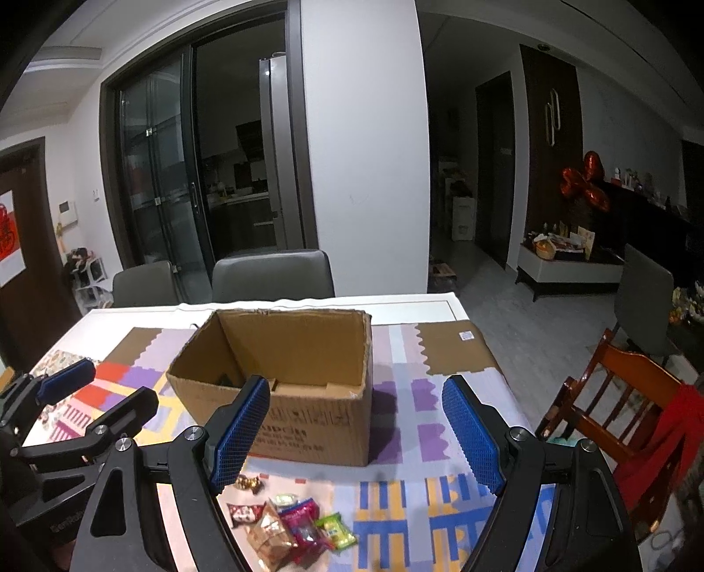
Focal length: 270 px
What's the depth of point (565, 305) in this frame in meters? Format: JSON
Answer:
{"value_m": 1.85}
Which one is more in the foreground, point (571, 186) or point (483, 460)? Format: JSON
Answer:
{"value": "point (483, 460)"}
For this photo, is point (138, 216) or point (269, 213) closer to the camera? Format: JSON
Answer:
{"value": "point (138, 216)"}
